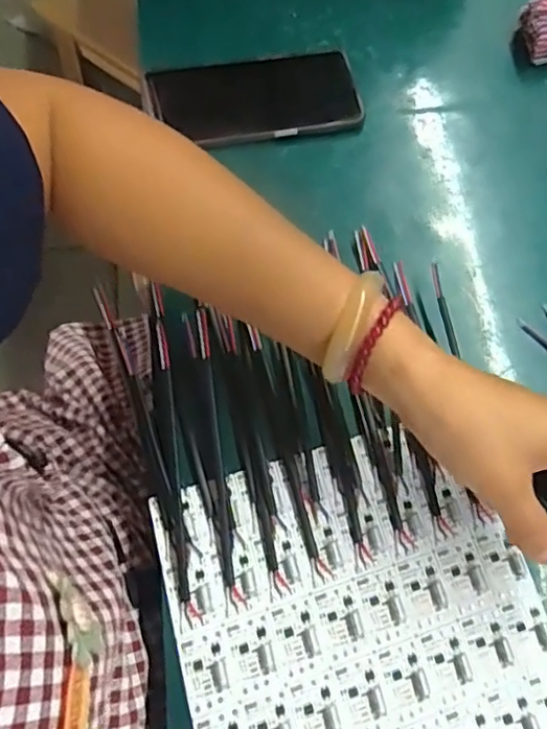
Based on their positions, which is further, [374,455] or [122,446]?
[122,446]

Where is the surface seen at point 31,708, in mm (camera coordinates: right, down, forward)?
(-77, 114, 227)

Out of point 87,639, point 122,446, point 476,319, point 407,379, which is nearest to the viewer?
point 87,639

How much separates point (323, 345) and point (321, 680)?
0.189 metres

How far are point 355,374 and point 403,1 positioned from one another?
38.5 cm

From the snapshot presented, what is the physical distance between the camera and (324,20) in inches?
20.05

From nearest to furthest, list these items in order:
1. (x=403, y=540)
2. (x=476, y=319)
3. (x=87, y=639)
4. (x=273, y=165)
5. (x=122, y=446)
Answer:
(x=87, y=639) < (x=403, y=540) < (x=476, y=319) < (x=273, y=165) < (x=122, y=446)

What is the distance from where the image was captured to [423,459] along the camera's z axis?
38.4 cm

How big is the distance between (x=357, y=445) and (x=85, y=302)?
12.86 inches

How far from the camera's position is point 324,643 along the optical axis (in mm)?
356

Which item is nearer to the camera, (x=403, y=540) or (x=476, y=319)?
(x=403, y=540)

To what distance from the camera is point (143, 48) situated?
20.36 inches

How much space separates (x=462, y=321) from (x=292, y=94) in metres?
0.224

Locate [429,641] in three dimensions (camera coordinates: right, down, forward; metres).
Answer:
(0.091, 0.158, 0.351)

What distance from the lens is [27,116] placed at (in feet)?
0.986

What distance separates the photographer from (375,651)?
0.352 m

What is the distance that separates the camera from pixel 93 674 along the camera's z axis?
26.9cm

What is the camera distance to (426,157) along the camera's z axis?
460mm

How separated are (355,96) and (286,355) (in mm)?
218

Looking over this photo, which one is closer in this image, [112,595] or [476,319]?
[112,595]

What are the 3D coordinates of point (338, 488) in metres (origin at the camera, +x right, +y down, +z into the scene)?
(0.042, 0.075, 0.383)

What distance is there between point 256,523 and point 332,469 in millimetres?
55

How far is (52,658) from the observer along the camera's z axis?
0.241m
